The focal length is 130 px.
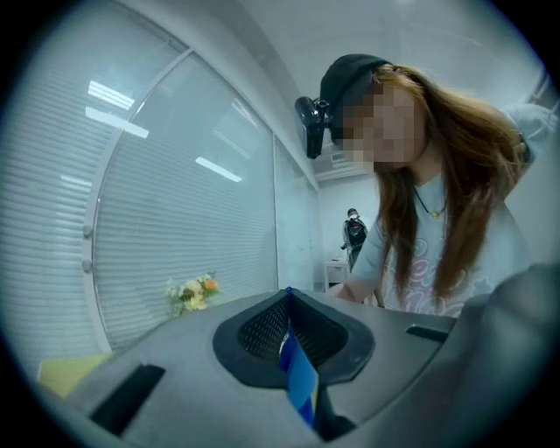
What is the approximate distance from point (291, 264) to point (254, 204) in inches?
30.55

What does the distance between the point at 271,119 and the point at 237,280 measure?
1664 mm

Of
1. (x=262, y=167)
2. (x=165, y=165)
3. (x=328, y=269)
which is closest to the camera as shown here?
(x=165, y=165)

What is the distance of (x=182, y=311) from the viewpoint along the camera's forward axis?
0.351 meters

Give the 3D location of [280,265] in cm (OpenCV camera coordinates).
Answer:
(-2.6, 37.1, 113.7)

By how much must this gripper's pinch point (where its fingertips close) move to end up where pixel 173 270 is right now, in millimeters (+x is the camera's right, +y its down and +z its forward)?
(-429, 128, 296)

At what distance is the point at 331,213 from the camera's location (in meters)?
3.066

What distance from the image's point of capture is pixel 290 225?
1.455m

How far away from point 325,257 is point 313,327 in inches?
120.73

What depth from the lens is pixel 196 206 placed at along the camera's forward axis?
52.9cm

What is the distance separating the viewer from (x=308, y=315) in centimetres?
8.0

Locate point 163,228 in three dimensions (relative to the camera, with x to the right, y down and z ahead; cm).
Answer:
(-44.6, 1.9, 39.2)

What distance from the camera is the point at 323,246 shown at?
2977 millimetres

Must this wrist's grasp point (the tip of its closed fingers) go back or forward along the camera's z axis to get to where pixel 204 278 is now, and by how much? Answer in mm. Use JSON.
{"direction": "forward", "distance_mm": 348}

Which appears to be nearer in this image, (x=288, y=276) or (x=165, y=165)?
(x=165, y=165)

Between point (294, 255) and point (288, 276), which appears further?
point (294, 255)

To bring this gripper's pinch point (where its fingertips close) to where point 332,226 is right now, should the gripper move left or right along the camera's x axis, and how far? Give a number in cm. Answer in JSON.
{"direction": "right", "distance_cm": 113.6}

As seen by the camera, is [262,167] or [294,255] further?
[294,255]

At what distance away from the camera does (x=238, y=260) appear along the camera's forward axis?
0.726 meters

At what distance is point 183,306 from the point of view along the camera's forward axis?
1.191 feet

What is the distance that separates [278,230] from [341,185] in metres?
2.643

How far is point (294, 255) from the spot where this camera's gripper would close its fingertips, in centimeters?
137.9

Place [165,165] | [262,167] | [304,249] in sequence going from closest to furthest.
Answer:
[165,165]
[262,167]
[304,249]

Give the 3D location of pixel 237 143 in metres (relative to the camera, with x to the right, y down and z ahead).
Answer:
(-0.315, -0.550, 0.802)

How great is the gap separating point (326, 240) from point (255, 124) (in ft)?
8.741

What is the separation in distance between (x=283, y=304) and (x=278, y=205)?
3.858ft

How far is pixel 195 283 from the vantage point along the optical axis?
0.435 m
